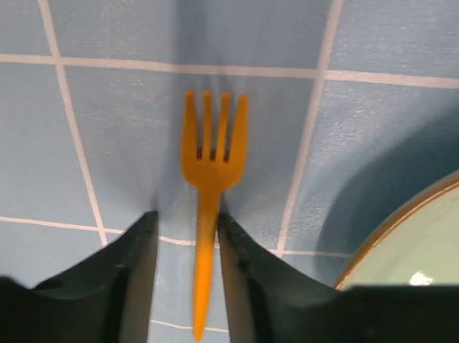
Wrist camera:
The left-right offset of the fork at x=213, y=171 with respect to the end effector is 1 centimeter right.
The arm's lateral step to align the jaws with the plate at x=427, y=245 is 9 centimeters right.
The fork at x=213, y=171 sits 13 centimeters from the camera.
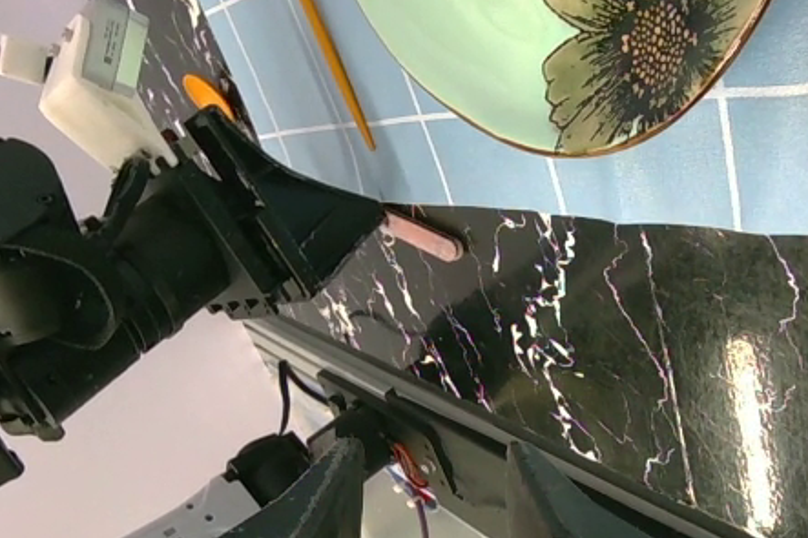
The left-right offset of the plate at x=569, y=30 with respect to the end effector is 5 centimeters right.
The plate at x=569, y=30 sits 24 centimeters from the camera.
